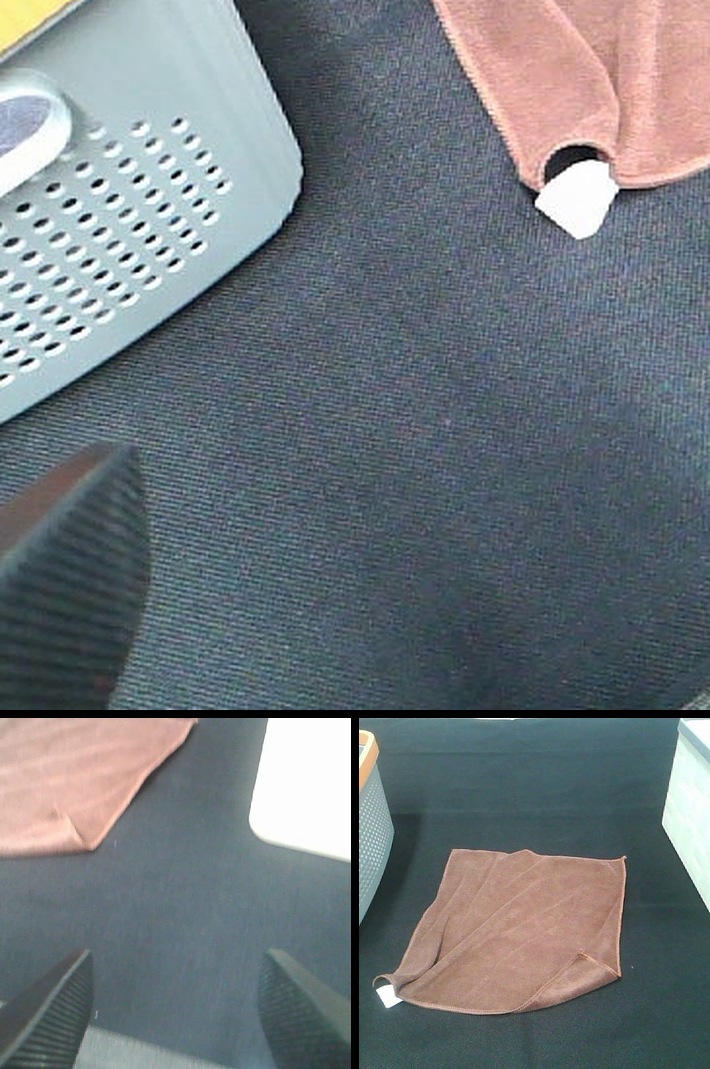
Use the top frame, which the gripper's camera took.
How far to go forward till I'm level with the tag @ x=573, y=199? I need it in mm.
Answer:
254 mm
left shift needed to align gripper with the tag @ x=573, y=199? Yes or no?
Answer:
no
